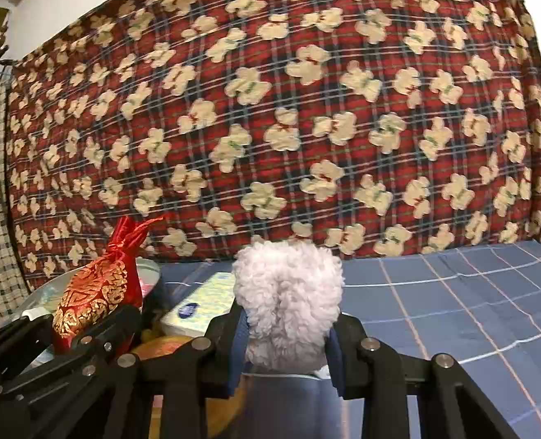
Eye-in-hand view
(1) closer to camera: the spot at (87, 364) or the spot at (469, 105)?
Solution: The spot at (87, 364).
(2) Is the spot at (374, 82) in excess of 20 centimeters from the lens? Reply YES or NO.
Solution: YES.
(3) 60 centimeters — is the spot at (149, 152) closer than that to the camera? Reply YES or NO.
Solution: YES.
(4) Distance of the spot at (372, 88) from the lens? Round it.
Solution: 38 centimeters.
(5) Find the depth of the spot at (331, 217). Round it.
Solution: 46 centimeters.
